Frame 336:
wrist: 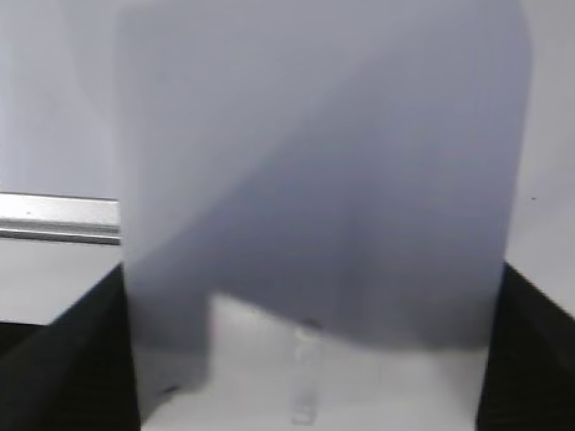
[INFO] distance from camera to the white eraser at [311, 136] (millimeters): 91
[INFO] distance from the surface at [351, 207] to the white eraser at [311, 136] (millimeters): 13
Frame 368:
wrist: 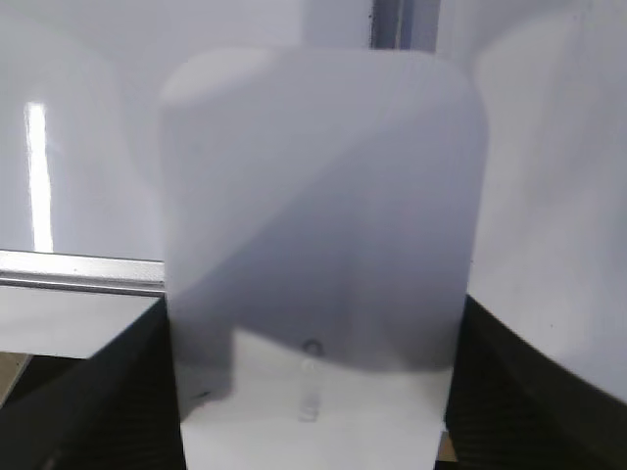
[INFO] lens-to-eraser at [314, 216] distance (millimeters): 93
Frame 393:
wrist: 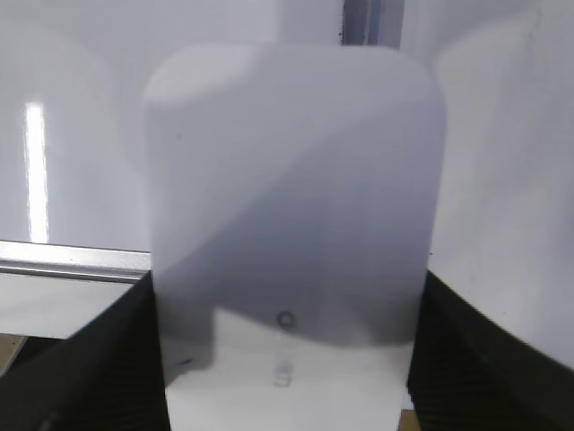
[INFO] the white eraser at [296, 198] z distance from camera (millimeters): 101
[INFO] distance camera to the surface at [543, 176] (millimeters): 234
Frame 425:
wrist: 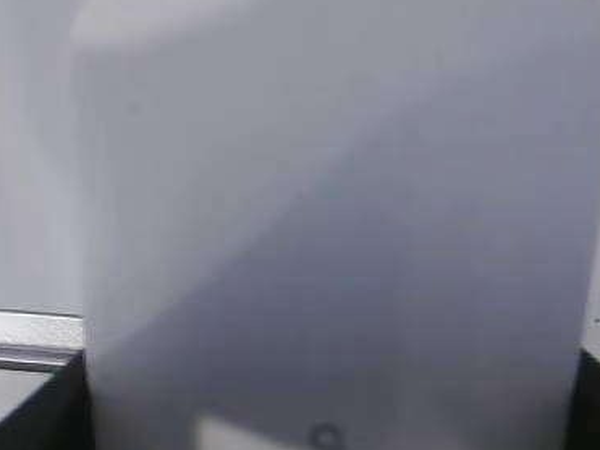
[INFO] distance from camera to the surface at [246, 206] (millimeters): 93
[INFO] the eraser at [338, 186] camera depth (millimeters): 92
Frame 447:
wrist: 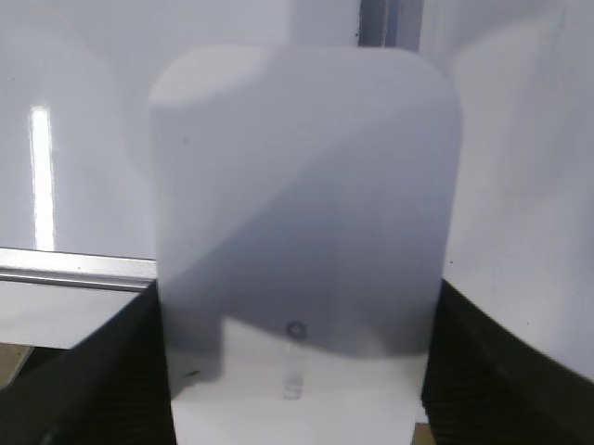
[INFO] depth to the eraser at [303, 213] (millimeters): 93
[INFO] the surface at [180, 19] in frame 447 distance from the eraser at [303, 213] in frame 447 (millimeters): 177
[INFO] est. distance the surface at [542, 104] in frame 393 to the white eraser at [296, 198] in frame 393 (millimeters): 186
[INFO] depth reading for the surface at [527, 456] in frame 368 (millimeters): 72
